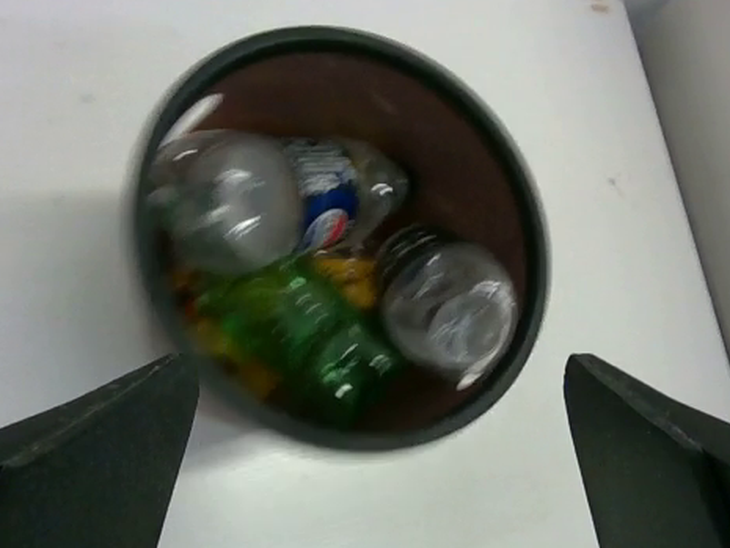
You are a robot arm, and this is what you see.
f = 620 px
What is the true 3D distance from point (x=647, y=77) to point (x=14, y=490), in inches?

roughly 35 inches

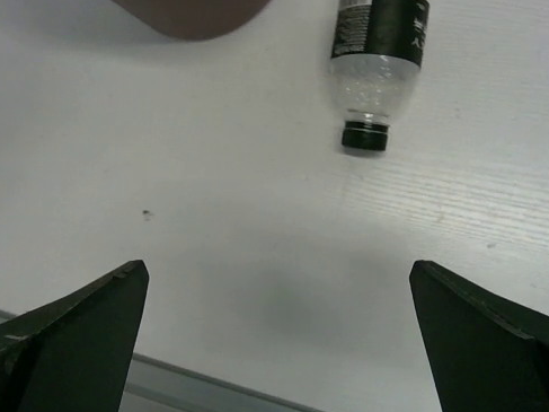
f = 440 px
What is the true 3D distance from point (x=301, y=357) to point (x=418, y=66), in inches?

roughly 9 inches

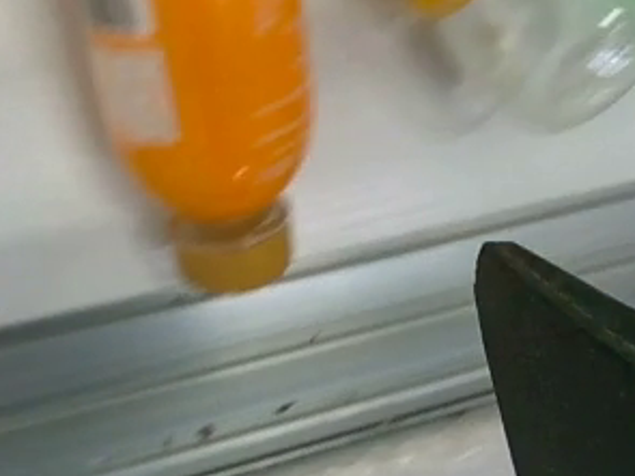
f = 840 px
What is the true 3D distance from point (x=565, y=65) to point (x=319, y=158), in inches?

roughly 4 inches

